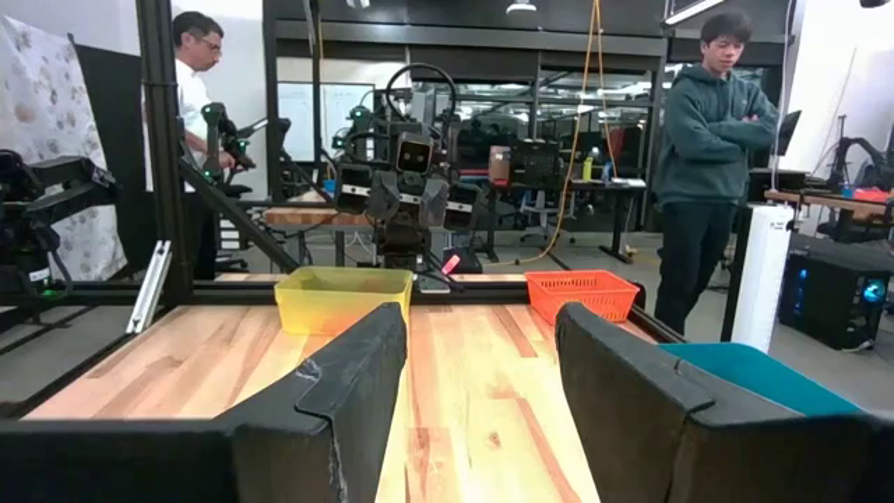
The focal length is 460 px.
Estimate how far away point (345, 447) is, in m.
0.06
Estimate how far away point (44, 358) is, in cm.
58.2
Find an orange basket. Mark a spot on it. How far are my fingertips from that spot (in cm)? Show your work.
Where the fingertips would meet: at (488, 324), depth ≈ 10.9 cm
Orange basket: at (551, 295), depth ≈ 69.2 cm
Forward = object depth - fingertip depth = 69.2 - 10.9 = 58.3 cm
Right of the fingertips ≈ 15.1 cm
Down from the fingertips ≈ 5.5 cm
Total distance = sqrt(forward^2 + right^2 + down^2) = sqrt(58.3^2 + 15.1^2 + 5.5^2) = 60.5 cm
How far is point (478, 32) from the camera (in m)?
4.12
